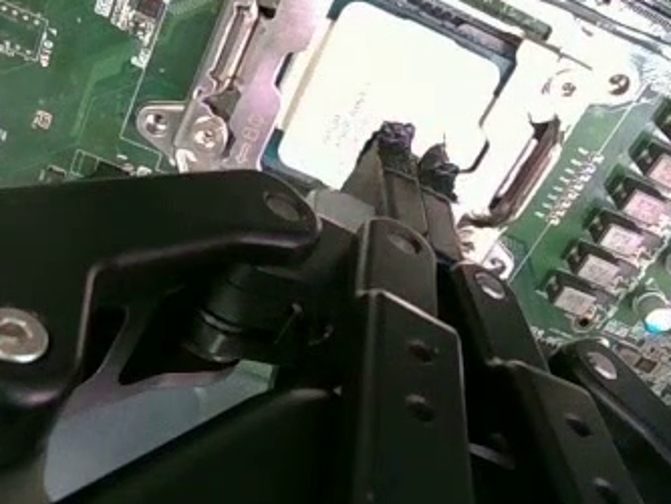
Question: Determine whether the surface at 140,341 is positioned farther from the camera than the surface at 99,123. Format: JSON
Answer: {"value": false}

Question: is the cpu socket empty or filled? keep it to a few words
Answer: filled, with a chip in it

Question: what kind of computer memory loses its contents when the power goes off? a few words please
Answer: ram, or volatile memory

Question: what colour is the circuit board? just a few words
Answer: green

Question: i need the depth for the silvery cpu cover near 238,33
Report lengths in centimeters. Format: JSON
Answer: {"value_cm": 17.4}

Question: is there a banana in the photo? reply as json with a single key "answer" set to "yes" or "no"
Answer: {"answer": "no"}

